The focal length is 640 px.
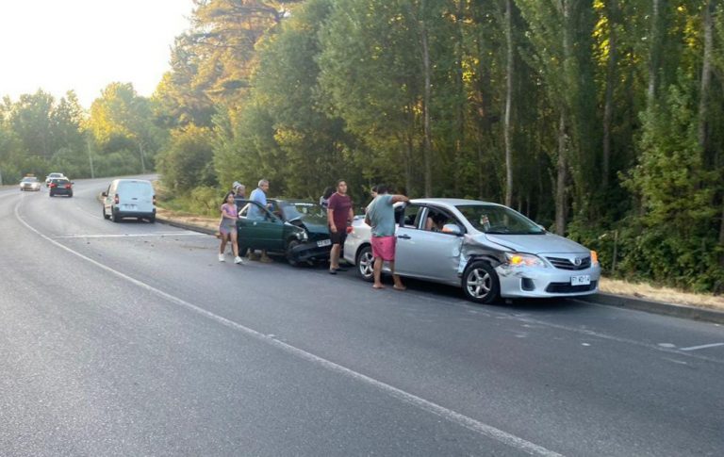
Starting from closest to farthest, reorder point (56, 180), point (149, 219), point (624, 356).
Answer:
1. point (624, 356)
2. point (149, 219)
3. point (56, 180)

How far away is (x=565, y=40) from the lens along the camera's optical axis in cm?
1218

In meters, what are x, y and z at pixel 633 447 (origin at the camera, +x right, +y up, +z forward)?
(1.76, -1.42, 4.16)

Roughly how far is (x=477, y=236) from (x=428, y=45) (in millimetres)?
7653

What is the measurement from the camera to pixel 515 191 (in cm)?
1514

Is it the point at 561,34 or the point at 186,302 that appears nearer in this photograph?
the point at 186,302

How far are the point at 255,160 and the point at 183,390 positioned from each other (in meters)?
21.4

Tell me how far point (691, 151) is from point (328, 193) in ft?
25.5

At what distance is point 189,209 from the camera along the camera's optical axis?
1380 inches

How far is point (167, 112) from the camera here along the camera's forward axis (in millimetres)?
55031

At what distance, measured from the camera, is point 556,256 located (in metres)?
8.91

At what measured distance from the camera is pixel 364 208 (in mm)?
20484

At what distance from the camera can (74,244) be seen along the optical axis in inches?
666

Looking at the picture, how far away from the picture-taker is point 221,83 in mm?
39844

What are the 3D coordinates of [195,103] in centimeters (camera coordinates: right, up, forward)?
(-1284, 968, 4944)

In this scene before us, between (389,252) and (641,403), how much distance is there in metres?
5.77

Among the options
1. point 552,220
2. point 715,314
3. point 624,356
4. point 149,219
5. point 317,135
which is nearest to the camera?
point 624,356

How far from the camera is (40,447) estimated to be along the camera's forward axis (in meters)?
4.14

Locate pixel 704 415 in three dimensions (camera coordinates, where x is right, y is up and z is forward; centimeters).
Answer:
(256, -139, 479)

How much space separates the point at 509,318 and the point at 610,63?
6.90 metres

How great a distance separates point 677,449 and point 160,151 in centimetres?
4686

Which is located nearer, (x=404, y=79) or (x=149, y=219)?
(x=404, y=79)

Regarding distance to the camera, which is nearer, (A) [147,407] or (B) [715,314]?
(A) [147,407]
